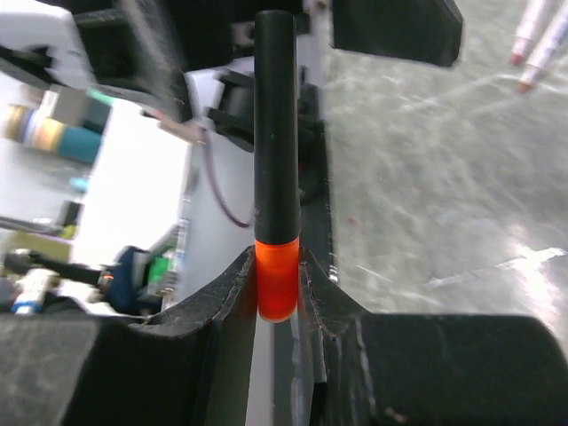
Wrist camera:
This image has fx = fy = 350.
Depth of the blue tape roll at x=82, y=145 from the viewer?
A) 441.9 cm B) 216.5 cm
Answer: B)
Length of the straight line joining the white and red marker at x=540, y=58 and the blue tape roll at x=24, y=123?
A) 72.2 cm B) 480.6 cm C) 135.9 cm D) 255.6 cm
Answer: D)
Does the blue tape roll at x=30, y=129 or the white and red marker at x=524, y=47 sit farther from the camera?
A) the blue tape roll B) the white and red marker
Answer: A)
